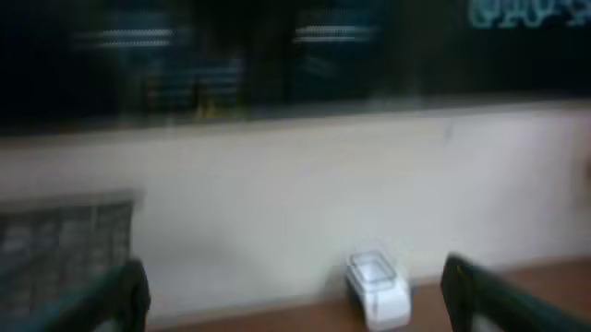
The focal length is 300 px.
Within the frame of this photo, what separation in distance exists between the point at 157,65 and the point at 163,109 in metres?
0.072

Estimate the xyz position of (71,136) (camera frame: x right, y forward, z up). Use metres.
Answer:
(-0.414, 0.546, 0.057)

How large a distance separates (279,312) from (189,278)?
0.661 ft

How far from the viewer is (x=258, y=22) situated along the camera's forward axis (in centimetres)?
51.8

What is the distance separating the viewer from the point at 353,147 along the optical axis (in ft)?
2.167

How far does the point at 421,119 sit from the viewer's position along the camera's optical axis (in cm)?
68.8

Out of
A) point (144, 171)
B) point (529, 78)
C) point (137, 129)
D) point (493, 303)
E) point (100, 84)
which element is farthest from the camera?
point (529, 78)

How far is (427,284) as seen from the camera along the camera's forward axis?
0.700 metres

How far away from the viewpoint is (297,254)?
0.649 meters

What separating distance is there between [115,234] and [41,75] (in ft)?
0.929

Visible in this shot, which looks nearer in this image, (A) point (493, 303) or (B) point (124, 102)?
(A) point (493, 303)

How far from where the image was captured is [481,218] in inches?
28.38

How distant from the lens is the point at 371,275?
2.058 feet

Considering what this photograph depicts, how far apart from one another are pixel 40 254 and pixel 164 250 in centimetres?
20.8

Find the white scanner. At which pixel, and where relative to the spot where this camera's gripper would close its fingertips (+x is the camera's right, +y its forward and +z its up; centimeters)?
[376, 291], offset (15.6, 48.5, -21.0)

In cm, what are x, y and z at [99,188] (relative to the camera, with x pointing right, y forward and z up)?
(-37.9, 57.1, -4.2)

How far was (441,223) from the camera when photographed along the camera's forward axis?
0.704 meters

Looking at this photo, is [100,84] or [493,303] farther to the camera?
[100,84]

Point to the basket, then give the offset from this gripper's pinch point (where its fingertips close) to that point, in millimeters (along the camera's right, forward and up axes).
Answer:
(65, 240), offset (-339, 341, -74)
